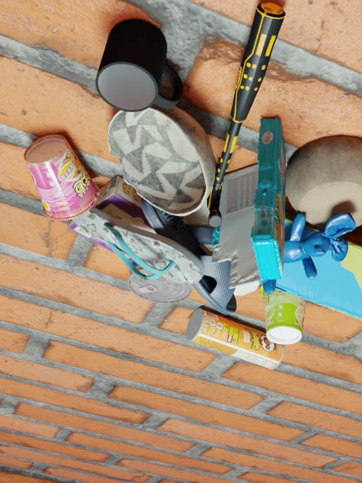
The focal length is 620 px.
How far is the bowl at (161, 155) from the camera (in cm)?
89.0
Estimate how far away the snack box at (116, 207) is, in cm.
108.8
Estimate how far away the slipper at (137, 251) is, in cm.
98.9
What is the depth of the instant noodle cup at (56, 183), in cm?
97.0
